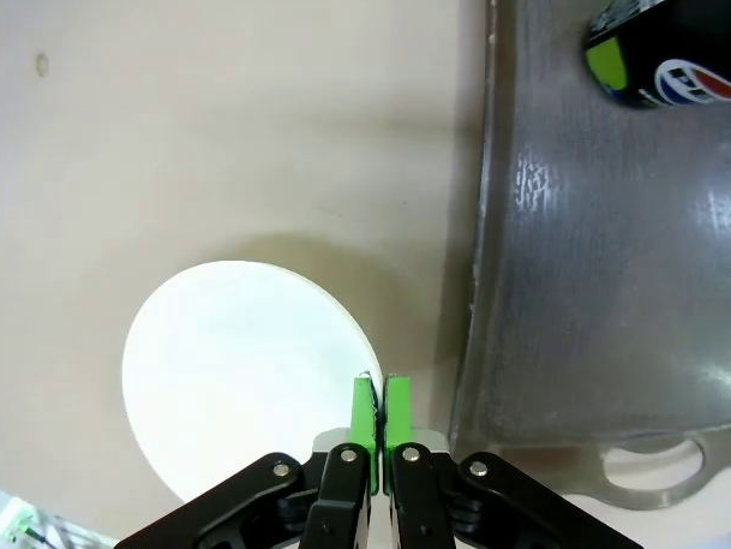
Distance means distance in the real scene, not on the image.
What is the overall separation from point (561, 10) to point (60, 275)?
0.974 feet

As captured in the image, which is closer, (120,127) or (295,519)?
(295,519)

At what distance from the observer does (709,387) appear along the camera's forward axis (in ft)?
0.666

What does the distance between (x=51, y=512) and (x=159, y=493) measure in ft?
0.518

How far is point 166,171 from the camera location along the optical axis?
19.2cm

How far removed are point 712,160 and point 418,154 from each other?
157 millimetres

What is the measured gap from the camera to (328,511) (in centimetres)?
7.9

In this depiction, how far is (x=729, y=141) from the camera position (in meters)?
0.165

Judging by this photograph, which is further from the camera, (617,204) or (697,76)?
(617,204)

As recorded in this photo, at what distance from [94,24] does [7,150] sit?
0.095 m

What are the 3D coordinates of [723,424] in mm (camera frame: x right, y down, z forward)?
(243, 100, 210)

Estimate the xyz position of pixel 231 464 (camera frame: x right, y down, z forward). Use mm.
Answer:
(-59, 83, 172)

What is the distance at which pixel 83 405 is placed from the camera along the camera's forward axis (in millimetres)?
235

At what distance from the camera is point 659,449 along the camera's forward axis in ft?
0.708

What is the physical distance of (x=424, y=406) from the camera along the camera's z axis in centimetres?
21.7

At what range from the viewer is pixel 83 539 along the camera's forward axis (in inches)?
18.83

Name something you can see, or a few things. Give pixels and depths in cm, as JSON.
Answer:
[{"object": "black Pepsi can", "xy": [658, 43], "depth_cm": 10.4}, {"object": "shallow white bowl", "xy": [244, 368], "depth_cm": 16.1}]
